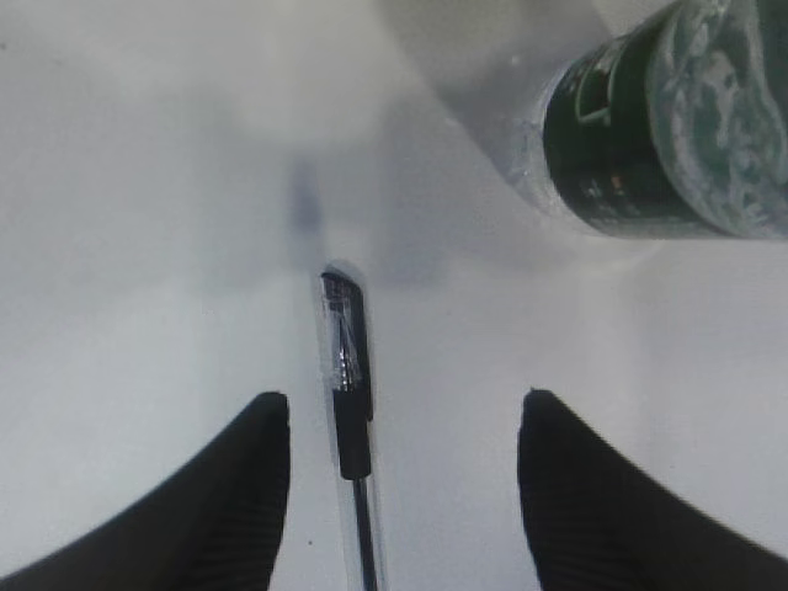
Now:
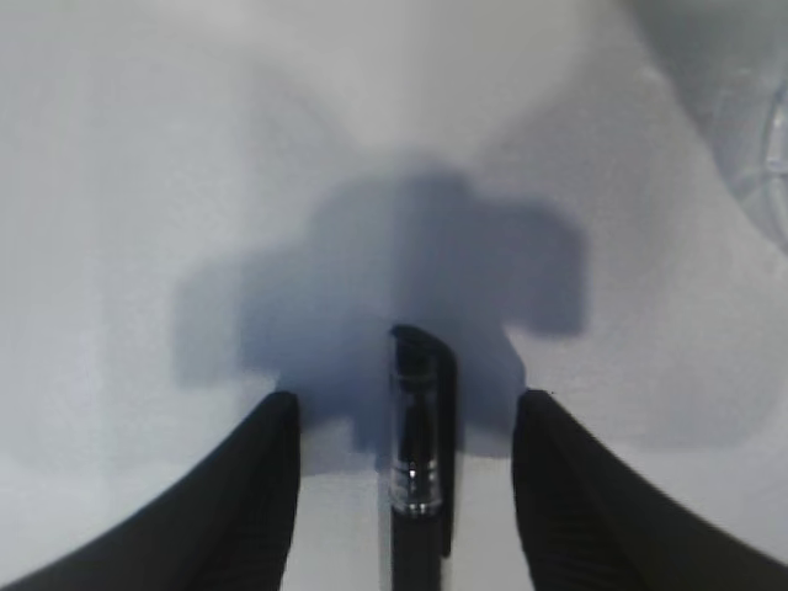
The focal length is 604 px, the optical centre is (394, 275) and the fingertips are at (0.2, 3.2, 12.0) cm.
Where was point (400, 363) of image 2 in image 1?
[328, 292]
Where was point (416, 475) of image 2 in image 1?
[345, 363]
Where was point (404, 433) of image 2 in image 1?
[336, 337]
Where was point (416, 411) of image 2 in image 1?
[340, 320]
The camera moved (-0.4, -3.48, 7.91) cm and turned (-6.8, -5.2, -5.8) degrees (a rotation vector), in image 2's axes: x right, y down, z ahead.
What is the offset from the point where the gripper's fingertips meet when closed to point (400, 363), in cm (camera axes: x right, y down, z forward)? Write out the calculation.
Match in image 1: (328, 292)
Lens distortion: small
Without the rotation = (328, 292) rotated by (6.8, 5.2, 5.8) degrees = (385, 216)
Shift in y = 216 - 363 = -147 px
Pixels from centre = 216 - 275 = -59 px
Depth = (focal length * move down - pixels from centre * move ahead) / shift = (604 * (-3.48) - (-59) * 7.91) / (-147) = (-2101.92 - (-466.69)) / (-147) = -1635.23 / (-147) = 11.1 cm
Right of the camera = (x - centre x) * depth / focal length = (400 - 394) * 11.1 / 604 = 0.1 cm
Down from the camera = (y - centre y) * depth / focal length = (363 - 275) * 11.1 / 604 = 1.6 cm
From the fingertips = (right, down, depth) - fingertips = (0.1, 1.6, 11.1) - (0.2, 3.2, 12.0) = (-0.1, -1.6, -0.9) cm
Between the fingers? maybe
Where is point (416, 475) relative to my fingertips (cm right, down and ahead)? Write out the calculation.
Match in image 1: (345, 363)
Lens distortion: small
Without the rotation = (345, 363) rotated by (6.8, 5.2, 5.8) degrees = (395, 288)
Shift in y = 288 - 475 = -187 px
Pixels from centre = 288 - 275 = 13 px
Depth = (focal length * move down - pixels from centre * move ahead) / shift = (604 * (-3.48) - 13 * 7.91) / (-187) = (-2101.92 - 102.83) / (-187) = -2204.75 / (-187) = 11.8 cm
Right of the camera = (x - centre x) * depth / focal length = (416 - 394) * 11.8 / 604 = 0.4 cm
Down from the camera = (y - centre y) * depth / focal length = (475 - 275) * 11.8 / 604 = 3.9 cm
From the fingertips = (right, down, depth) - fingertips = (0.4, 3.9, 11.8) - (0.2, 3.2, 12.0) = (0.2, 0.7, -0.2) cm
Between the fingers? yes
